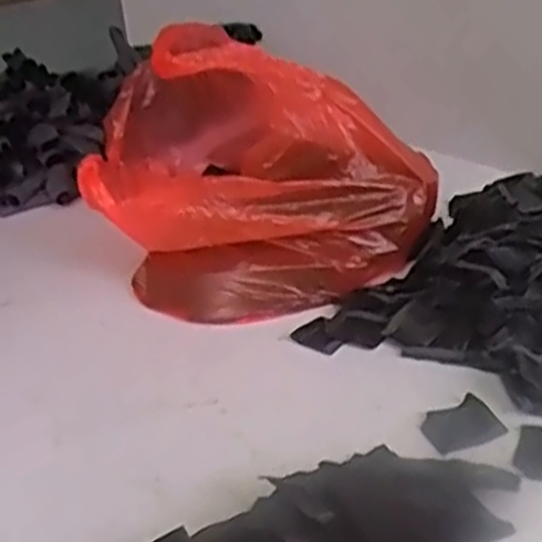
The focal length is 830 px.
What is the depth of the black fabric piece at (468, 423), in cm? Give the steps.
Opposite edges: (428, 441), (491, 411)
Actual size ~ 5.2 cm
Size in the image = sqrt((491 - 428)**2 + (441 - 411)**2) = 70 px
Distance from the camera = focal length * actual size / size in the image = 830 * 5.2 / 70 = 61.7 cm
